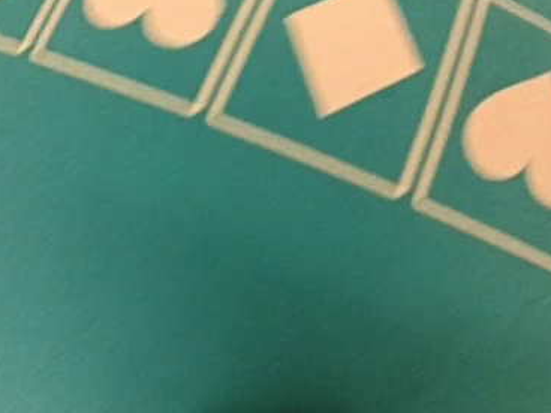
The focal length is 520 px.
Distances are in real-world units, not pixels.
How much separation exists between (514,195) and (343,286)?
1.67 inches

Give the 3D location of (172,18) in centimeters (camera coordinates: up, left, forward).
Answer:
(4.2, 2.2, 10.7)

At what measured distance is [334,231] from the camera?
10.3 cm

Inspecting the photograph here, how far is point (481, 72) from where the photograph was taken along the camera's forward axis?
10.7cm

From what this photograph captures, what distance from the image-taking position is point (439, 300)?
0.332ft

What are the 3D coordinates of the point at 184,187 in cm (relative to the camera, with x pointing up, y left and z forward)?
(0.4, 1.8, 10.3)

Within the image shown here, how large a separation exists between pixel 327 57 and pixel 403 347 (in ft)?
0.205

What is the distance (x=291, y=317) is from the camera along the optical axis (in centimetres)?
10.1

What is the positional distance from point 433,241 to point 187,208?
0.165 feet

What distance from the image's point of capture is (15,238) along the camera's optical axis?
0.102 metres

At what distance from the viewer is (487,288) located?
0.101 m

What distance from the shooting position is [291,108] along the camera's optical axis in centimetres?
10.5

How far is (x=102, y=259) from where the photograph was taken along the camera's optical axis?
4.00 inches

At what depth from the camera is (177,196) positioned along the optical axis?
0.103 meters

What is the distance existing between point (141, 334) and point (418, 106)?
74 millimetres

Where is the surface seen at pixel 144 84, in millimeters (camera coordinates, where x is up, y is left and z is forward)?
(26, 28, 106)

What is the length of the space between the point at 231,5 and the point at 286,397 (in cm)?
8.4

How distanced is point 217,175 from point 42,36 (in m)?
0.054
